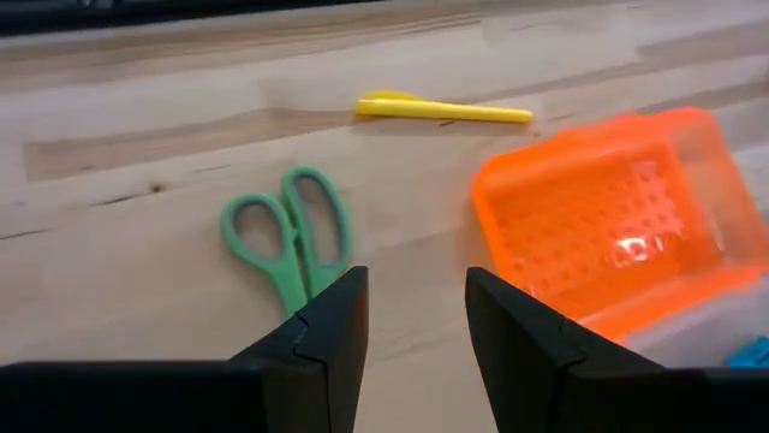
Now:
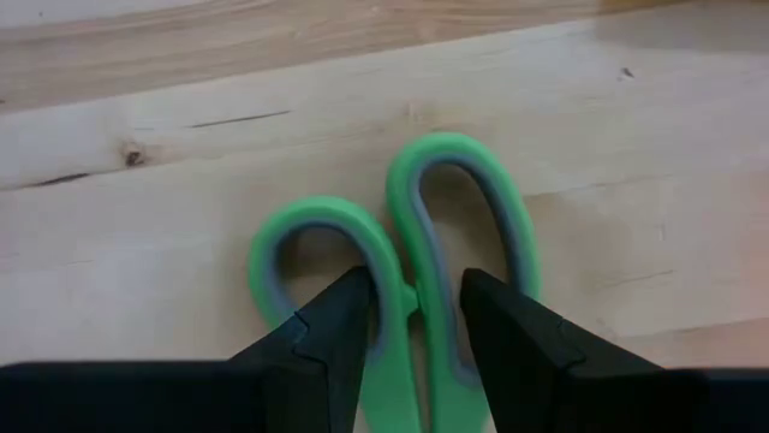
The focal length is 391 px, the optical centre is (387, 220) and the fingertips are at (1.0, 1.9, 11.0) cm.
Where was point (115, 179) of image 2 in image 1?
[147, 198]
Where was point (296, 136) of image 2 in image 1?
[234, 174]
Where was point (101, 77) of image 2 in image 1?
[141, 155]
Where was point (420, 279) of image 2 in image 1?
[298, 225]
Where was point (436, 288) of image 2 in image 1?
[305, 228]
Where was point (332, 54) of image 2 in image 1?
[248, 142]
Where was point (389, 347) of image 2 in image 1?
[288, 254]
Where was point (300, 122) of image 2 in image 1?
[237, 168]
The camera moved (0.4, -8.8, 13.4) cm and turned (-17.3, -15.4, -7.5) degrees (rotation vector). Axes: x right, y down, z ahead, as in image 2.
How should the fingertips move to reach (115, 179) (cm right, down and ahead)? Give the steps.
In image 1: (147, 198)
Lens distortion: small
With the camera's turn undone = (147, 198) rotated by (17.3, 15.4, 7.5) degrees = (275, 59)
Disparity in x = 275 - 115 = 160 px
Pixels from centre = 275 - 387 = -112 px
Depth = (focal length · move right - pixels from centre · move ahead) / disparity = (391 · 0.4 - (-112) · 13.4) / 160 = (156.4 - (-1500.8)) / 160 = 1657.2 / 160 = 10.4 cm
Right of the camera = (x - centre x) · depth / focal length = (115 - 387) · 10.4 / 391 = -7.2 cm
Down from the camera = (y - centre y) · depth / focal length = (179 - 220) · 10.4 / 391 = -1.1 cm
Offset = (right, down, depth) - fingertips = (-7.2, -1.1, 10.4) - (1.0, 1.9, 11.0) = (-8.2, -3.0, -0.6) cm
Between the fingers? no
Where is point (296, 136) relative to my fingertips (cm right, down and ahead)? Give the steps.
In image 1: (234, 174)
Lens distortion: small
With the camera's turn undone = (234, 174) rotated by (17.3, 15.4, 7.5) degrees = (354, 39)
Disparity in y = 39 - 136 = -97 px
Pixels from centre = 39 - 220 = -181 px
Depth = (focal length · move down - pixels from centre · move ahead) / disparity = (391 · (-8.8) - (-181) · 13.4) / (-97) = (-3440.8 - (-2425.4)) / (-97) = -1015.4 / (-97) = 10.5 cm
Right of the camera = (x - centre x) · depth / focal length = (296 - 387) · 10.5 / 391 = -2.4 cm
Down from the camera = (y - centre y) · depth / focal length = (136 - 220) · 10.5 / 391 = -2.3 cm
Offset = (right, down, depth) - fingertips = (-2.4, -2.3, 10.5) - (1.0, 1.9, 11.0) = (-3.4, -4.2, -0.5) cm
Between the fingers? no
